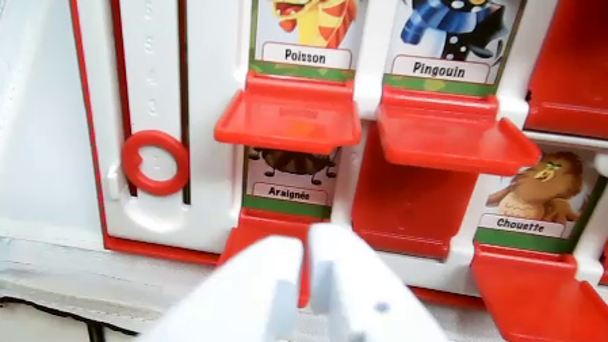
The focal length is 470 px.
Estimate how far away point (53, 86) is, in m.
0.176
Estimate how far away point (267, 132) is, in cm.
9.0
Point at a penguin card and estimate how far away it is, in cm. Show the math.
Location: (459, 7)
Edges: (399, 7), (514, 30)
Apparent span = √((514 − 399)² + (30 − 7)²) = 117 px
Actual span ≈ 2.6 cm
Depth = focal length × actual span / apparent span = 470 × 2.6 / 117 = 10.4 cm
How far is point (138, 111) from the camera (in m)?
0.124
